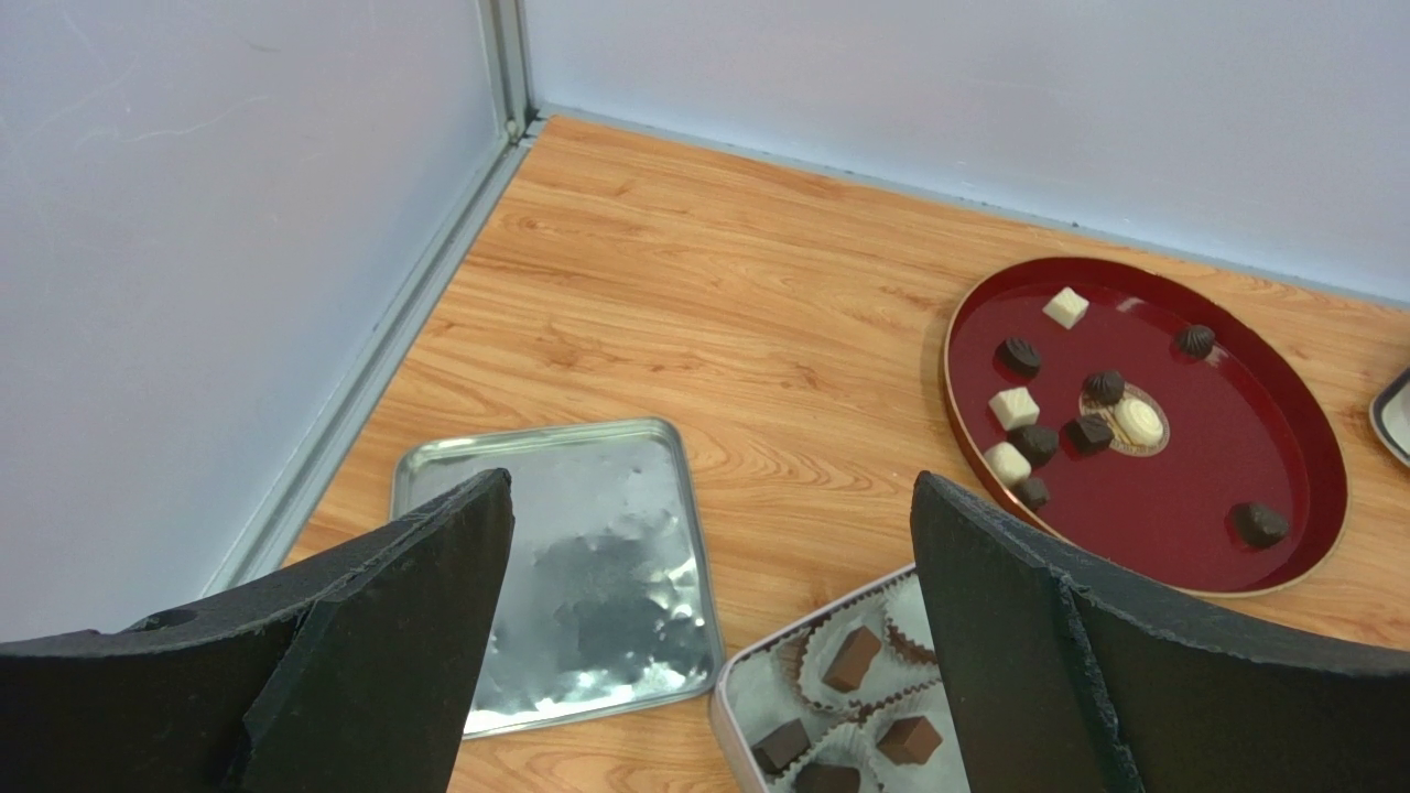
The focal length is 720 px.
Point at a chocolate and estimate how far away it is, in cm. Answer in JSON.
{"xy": [859, 648], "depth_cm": 40.5}
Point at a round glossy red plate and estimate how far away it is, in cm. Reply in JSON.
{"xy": [1250, 449], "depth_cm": 54.3}
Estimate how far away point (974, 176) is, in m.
0.680
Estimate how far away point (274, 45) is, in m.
0.405
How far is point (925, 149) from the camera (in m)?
0.669
